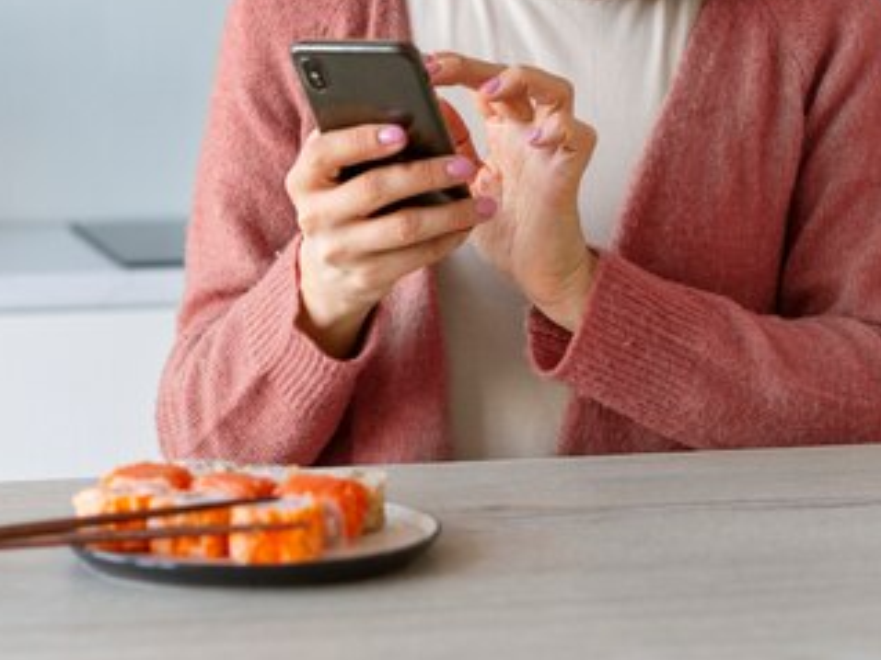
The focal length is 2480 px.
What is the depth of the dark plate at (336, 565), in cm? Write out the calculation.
Edges: (92, 567), (439, 521)
True size ≈ 16.2 cm
Apparent size = √((439 − 92)² + (567 − 521)²) = 350 px
Depth = focal length × true size ÷ apparent size = 2480 × 16.2 ÷ 350 = 114.8 cm
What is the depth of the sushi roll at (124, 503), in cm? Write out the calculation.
Edges: (73, 502), (180, 502)
True size ≈ 5.1 cm
Apparent size = 180 − 73 = 107 px
Depth = focal length × true size ÷ apparent size = 2480 × 5.1 ÷ 107 = 118.2 cm
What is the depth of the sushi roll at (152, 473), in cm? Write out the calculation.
Edges: (104, 474), (193, 481)
True size ≈ 4.4 cm
Apparent size = √((193 − 104)² + (481 − 474)²) = 89 px
Depth = focal length × true size ÷ apparent size = 2480 × 4.4 ÷ 89 = 122.6 cm
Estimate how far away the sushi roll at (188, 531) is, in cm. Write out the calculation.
Edges: (147, 532), (231, 532)
True size ≈ 3.9 cm
Apparent size = 231 − 147 = 84 px
Depth = focal length × true size ÷ apparent size = 2480 × 3.9 ÷ 84 = 115.1 cm
